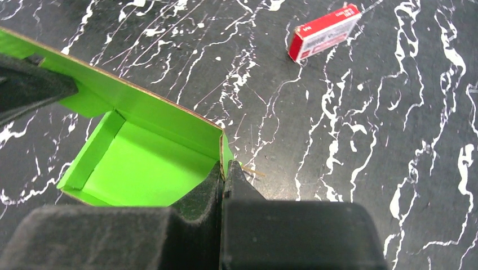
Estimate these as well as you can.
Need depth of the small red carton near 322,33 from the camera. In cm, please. approximately 24 centimetres
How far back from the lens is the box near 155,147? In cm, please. approximately 22 centimetres
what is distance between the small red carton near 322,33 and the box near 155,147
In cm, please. approximately 19 centimetres
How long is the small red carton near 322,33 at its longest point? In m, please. approximately 0.08 metres
